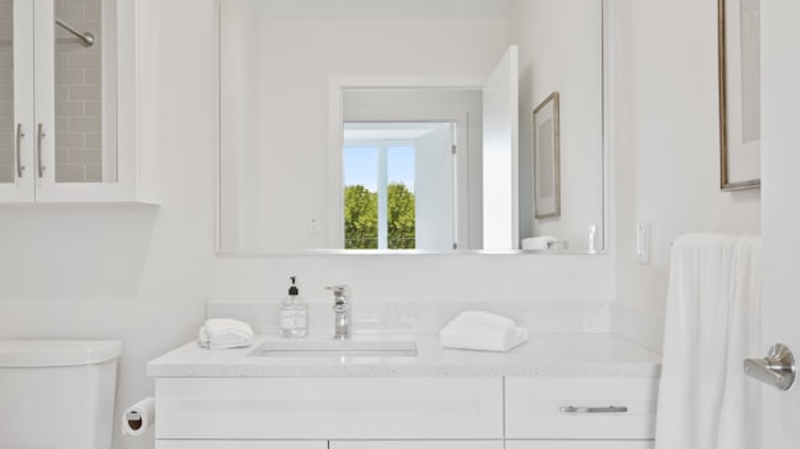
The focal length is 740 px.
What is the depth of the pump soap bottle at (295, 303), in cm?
230.1
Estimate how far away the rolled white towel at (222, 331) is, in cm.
211.1
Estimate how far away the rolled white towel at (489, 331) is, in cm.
203.9
